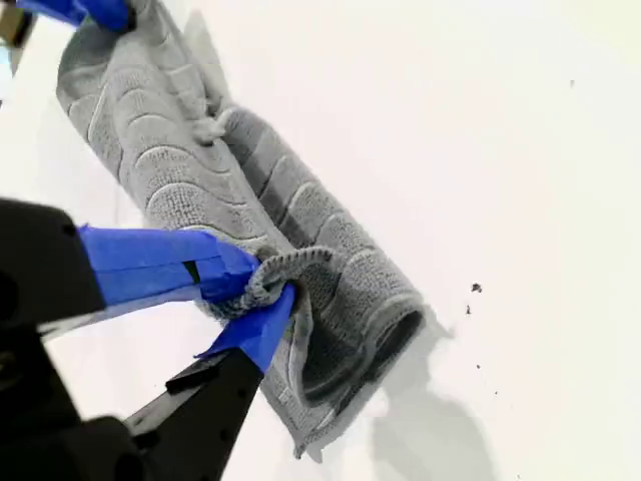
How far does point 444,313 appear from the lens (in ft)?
0.60

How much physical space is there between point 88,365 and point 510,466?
0.31m

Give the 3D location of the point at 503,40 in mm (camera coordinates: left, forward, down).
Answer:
(-71, 180, -79)

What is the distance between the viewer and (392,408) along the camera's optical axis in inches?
7.51

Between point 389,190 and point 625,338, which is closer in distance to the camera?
point 625,338

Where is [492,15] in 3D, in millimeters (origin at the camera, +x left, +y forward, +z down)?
(-68, 183, -90)

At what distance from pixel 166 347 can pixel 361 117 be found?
0.19 metres

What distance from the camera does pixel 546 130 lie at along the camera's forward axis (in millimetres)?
167

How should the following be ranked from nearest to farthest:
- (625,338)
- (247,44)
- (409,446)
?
(625,338) → (409,446) → (247,44)

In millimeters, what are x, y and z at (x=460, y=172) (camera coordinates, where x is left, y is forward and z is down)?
(-55, 185, -27)

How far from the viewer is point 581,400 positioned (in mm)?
149

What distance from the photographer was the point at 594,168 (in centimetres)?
15.6

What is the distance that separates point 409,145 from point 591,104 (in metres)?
0.07

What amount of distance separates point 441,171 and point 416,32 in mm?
67

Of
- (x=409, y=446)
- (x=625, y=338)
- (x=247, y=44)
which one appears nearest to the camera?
(x=625, y=338)

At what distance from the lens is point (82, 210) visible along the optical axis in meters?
0.41

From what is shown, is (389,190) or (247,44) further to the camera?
(247,44)

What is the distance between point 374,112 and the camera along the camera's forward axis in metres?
0.21

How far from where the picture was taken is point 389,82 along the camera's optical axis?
211 millimetres

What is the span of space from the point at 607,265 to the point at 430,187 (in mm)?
71

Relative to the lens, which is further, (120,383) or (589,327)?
(120,383)

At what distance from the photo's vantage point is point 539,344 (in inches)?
6.27

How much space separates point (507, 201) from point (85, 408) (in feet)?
1.10
